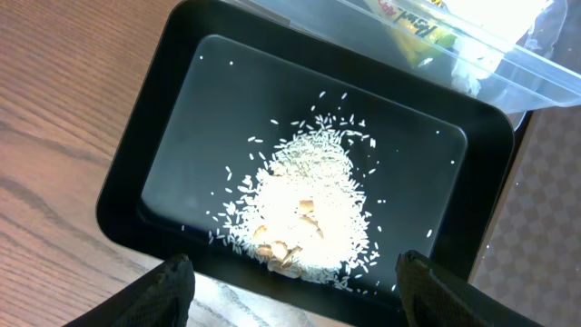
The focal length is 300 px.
Operator: Sideways move to line up with the shallow black tray at pixel [176, 151], please. Use millimetres. Digits only. Count right as positive.
Robot: -96
Operator: How far is it, along the gripper's heading, from the fingertips to the shallow black tray at pixel [176, 151]? Use millimetres. Digits only.
Robot: 152
